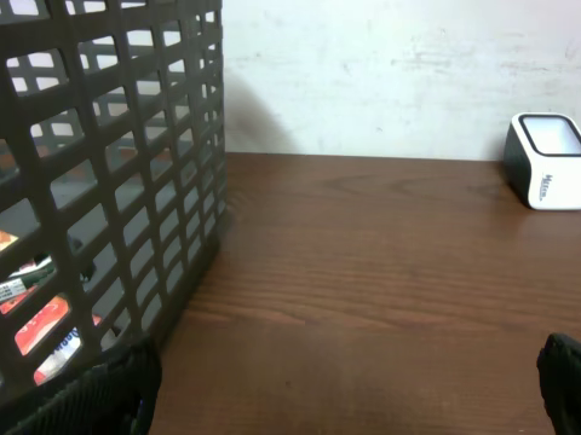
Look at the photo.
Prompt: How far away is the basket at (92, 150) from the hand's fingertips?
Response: 5.9 in.

